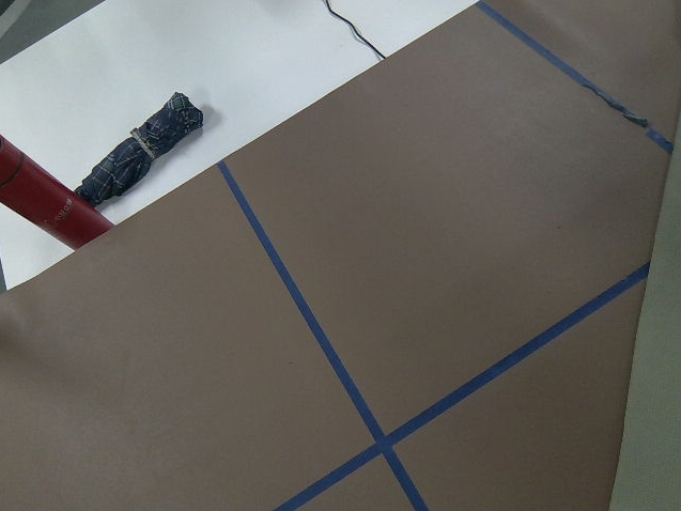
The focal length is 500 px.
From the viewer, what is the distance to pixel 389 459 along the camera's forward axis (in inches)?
17.19

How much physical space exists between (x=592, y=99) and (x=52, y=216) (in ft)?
2.146

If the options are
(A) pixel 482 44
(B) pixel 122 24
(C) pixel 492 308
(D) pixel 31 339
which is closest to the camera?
(C) pixel 492 308

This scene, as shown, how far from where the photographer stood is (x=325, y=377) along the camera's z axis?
48.2 cm

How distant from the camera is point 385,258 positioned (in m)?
0.525

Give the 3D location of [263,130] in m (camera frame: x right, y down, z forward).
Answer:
(-0.121, -0.196, 0.783)

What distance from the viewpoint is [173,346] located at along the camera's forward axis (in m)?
0.535

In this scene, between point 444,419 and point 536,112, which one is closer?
point 444,419

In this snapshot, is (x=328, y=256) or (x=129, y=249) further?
(x=129, y=249)

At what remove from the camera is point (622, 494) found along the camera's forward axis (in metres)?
0.386

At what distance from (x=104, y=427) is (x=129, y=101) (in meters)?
0.601

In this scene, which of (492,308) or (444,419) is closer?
(444,419)

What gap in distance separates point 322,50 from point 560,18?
1.238ft

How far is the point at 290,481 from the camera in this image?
0.447 m

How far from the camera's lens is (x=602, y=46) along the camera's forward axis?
1.897 feet

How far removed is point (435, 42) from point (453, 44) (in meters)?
0.024

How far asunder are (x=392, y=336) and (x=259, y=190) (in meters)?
0.247

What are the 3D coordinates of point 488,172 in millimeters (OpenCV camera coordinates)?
(160, -90, 541)

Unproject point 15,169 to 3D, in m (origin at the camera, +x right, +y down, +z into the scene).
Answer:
(-0.368, -0.097, 0.561)

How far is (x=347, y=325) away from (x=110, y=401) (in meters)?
0.265

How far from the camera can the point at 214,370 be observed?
1.680 feet

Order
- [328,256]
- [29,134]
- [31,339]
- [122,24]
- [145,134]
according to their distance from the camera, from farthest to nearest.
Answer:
[122,24], [29,134], [145,134], [31,339], [328,256]

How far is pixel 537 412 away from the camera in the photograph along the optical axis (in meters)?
0.426
